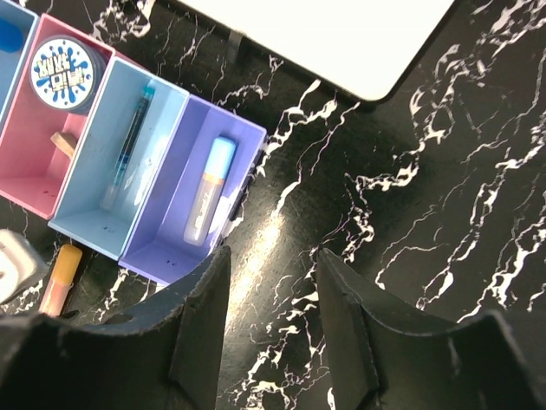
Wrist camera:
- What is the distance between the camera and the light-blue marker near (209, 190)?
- 35.4 cm.
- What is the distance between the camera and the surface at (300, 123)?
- 35.8 cm.
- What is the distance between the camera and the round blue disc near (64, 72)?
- 29.8 cm.
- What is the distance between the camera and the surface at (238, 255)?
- 38.1 cm.
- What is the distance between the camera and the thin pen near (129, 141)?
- 36.6 cm.
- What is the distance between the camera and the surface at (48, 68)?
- 29.9 cm.
